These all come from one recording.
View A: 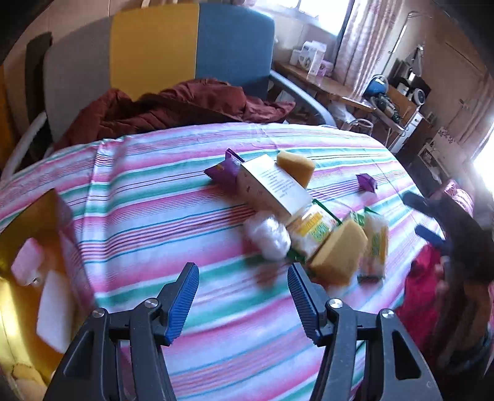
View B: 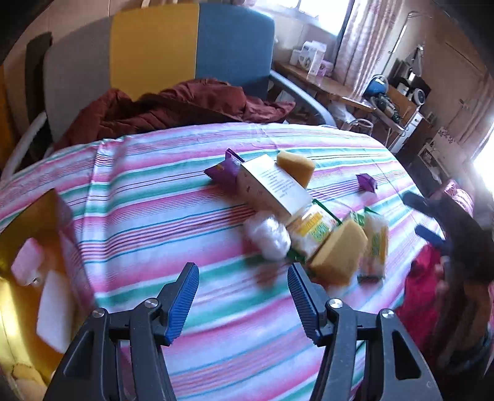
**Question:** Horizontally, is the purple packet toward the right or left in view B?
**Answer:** Right.

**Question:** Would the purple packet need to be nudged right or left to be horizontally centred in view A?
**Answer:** Left.

